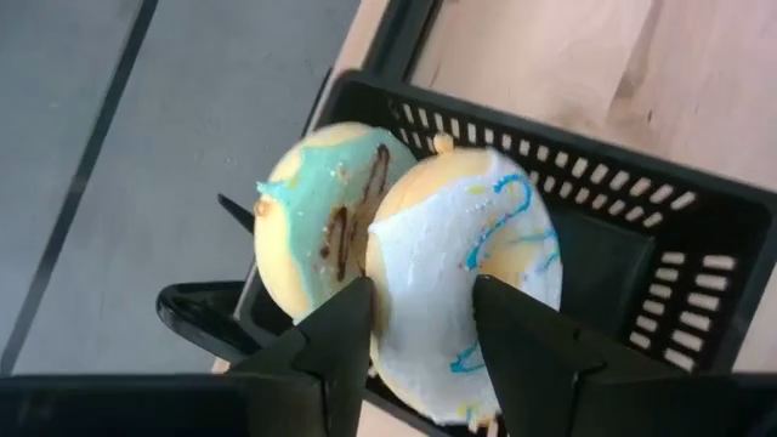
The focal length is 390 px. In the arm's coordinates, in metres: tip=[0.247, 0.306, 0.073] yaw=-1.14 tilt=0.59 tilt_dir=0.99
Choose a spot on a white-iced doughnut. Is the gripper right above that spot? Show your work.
White-iced doughnut: pixel (468, 285)
Going straight down, the gripper lands at: (427, 291)
Error right in the picture ≈ 0.012 m
Error up in the picture ≈ 0.001 m
Picture right, in the arm's axes = (cos(yaw), sin(yaw)) = (cos(-1.14), sin(-1.14)) = (0.418, -0.909)
Picture up, in the arm's axes = (-sin(yaw), cos(yaw)) = (0.909, 0.418)
Move = error right * picture right + error up * picture up = 0.012 * (0.418, -0.909) + 0.001 * (0.909, 0.418) = (0.006, -0.010) m
Goal = tip + move = (0.247, 0.306) + (0.006, -0.010) = (0.253, 0.296) m
Distance to move = sqrt(0.006^2 + (-0.010)^2) = 0.012 m
Lined up (within 0.02 m)? 0.012 < 0.02, so yes
